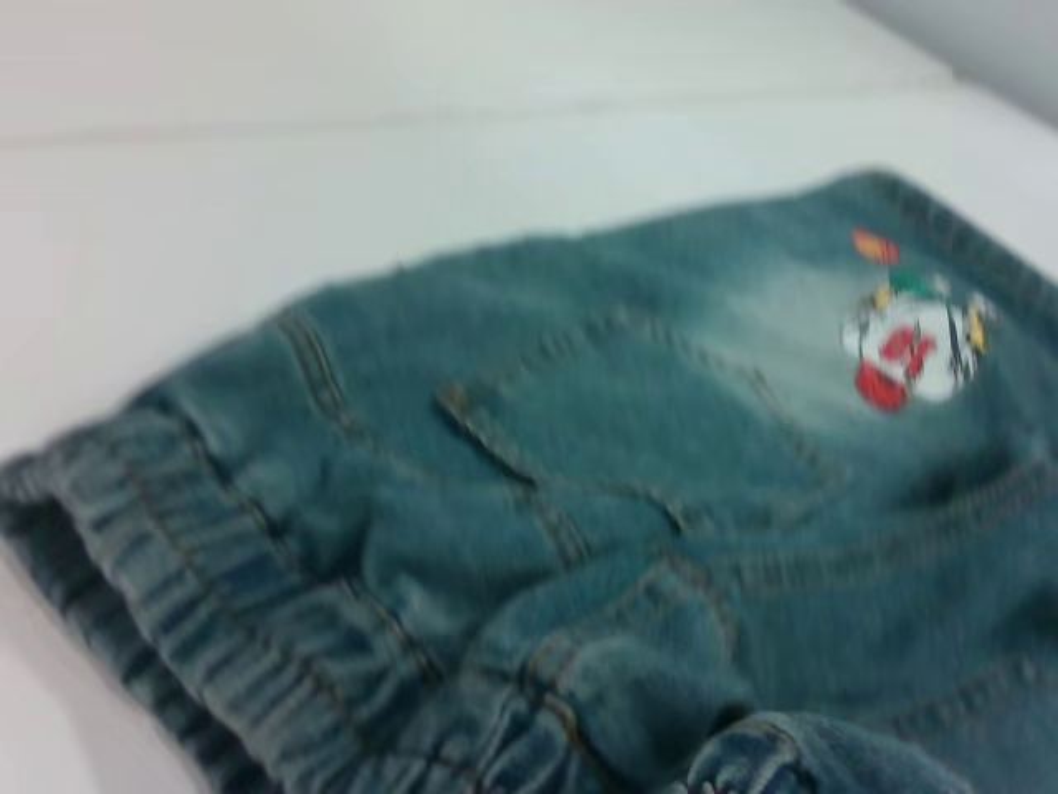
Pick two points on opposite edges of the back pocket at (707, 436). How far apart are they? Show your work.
Physical span: about 13.1 cm
Edges: (496, 369), (839, 478)
Apparent span = sqrt((839 - 496)^2 + (478 - 369)^2) = 360 px
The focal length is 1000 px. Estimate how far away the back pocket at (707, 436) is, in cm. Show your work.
Distance from the camera = focal length * physical span / apparent span = 1000 * 13.1 / 360 = 36.4 cm
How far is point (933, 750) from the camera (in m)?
0.283
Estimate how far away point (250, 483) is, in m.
0.263
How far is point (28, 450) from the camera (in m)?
0.248
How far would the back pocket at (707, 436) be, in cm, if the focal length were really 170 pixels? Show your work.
Distance from the camera = focal length * physical span / apparent span = 170 * 13.1 / 360 = 6.2 cm
